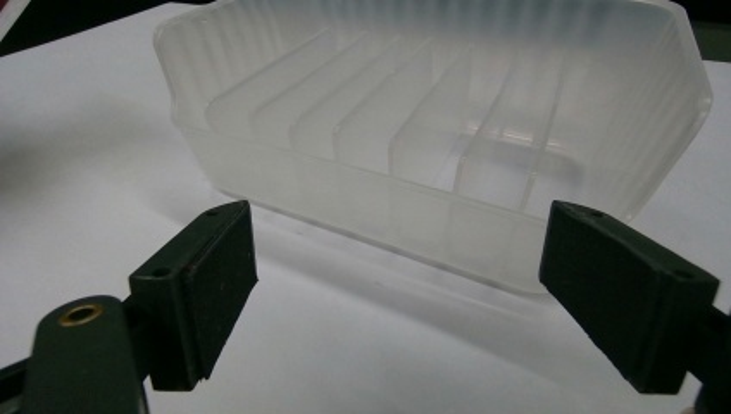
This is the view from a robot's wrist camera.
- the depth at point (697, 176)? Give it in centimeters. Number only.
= 22.7
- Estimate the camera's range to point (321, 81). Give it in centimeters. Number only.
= 22.3
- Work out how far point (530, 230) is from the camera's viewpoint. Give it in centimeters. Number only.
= 14.0
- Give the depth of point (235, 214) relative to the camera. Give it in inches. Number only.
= 3.5
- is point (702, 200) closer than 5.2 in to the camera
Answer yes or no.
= No
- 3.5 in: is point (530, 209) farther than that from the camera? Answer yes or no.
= Yes
